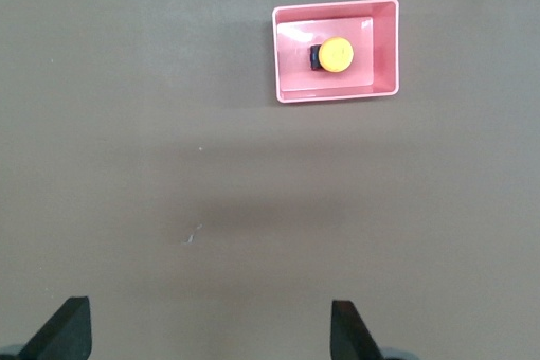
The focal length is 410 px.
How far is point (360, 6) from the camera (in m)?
0.482
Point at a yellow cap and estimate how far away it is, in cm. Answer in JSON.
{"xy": [337, 53], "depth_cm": 46.2}
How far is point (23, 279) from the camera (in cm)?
61.1
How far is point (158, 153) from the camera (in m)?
0.571
